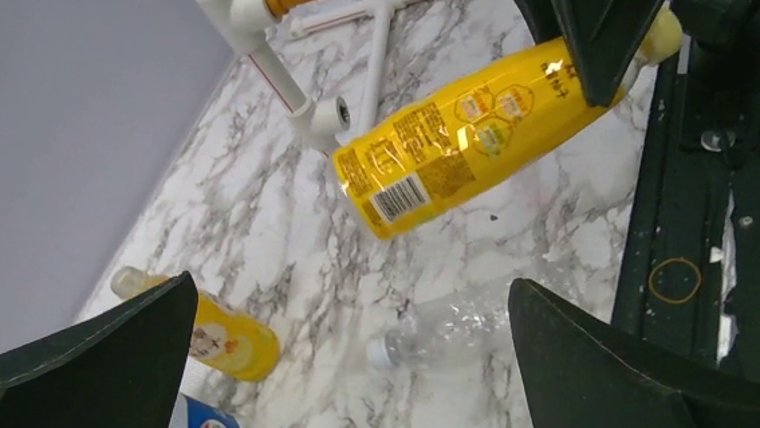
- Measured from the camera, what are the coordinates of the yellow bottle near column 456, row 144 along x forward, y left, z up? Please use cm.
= 30.4, -4.7, 4.7
